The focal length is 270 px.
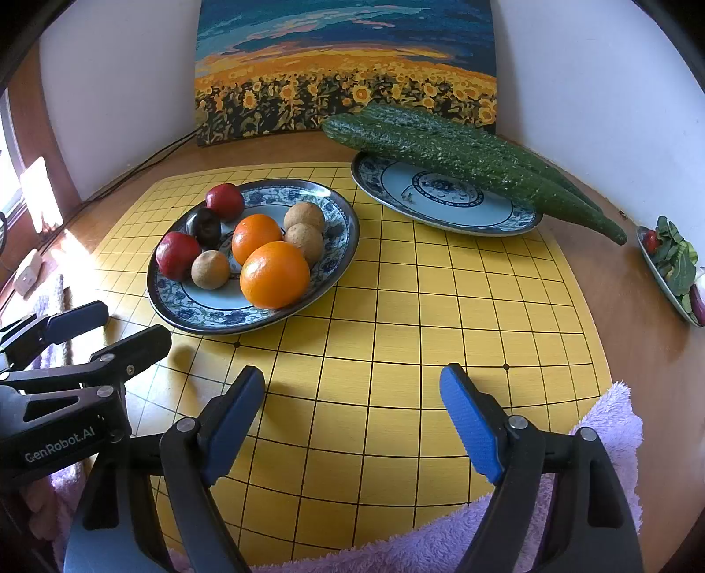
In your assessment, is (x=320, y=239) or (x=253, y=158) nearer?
(x=320, y=239)

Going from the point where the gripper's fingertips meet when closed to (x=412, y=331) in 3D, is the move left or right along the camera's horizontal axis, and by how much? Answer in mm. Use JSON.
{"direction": "right", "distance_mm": 29}

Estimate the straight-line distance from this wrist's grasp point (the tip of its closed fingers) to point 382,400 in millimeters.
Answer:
22

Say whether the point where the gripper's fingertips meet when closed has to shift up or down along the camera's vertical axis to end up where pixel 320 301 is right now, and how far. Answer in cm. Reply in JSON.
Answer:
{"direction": "up", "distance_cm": 3.3}

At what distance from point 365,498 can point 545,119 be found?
21.46 inches

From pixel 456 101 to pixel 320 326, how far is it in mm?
400

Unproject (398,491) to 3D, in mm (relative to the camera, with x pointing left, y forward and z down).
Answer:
(-19, 89, 80)

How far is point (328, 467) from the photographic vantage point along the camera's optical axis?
0.096 metres

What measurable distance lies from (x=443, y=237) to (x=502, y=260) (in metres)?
0.046

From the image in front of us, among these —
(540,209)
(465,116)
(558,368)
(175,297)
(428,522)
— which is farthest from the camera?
(465,116)

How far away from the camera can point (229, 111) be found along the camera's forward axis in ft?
1.064

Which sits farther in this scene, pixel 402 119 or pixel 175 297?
pixel 402 119

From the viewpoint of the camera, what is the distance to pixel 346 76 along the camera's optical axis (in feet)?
0.993

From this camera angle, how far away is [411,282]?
158 millimetres

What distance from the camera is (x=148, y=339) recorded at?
10.5 cm

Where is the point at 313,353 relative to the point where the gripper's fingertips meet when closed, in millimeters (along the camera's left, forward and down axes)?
(20, 1, -8)

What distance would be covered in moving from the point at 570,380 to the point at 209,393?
19.6 centimetres

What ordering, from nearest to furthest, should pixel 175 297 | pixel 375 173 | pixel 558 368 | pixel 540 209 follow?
pixel 558 368, pixel 175 297, pixel 540 209, pixel 375 173

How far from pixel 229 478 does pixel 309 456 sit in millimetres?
39

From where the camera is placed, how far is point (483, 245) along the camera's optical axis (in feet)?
0.589

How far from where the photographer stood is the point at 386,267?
165mm

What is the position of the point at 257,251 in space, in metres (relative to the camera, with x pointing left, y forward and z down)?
(0.046, 0.124, -0.021)

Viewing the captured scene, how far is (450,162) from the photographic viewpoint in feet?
0.608

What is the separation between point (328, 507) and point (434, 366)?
3.23 inches

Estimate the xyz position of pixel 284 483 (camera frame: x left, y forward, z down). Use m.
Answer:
(0.028, 0.091, 0.078)

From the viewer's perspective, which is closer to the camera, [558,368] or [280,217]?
[558,368]

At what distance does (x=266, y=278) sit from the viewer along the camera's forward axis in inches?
4.66
